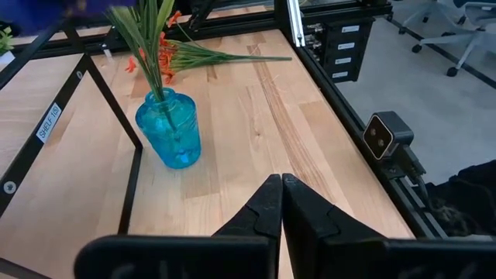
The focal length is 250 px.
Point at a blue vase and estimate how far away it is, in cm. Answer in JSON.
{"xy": [173, 139], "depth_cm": 29.4}
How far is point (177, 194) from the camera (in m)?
0.308
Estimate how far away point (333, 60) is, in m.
0.705
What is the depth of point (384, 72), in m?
1.996
